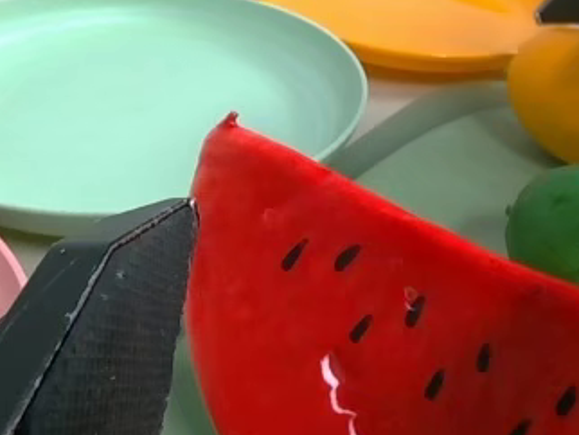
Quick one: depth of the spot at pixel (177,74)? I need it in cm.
33.9 centimetres.
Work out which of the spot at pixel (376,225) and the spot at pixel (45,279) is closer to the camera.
The spot at pixel (45,279).
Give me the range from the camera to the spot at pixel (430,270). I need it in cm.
12.8 centimetres.
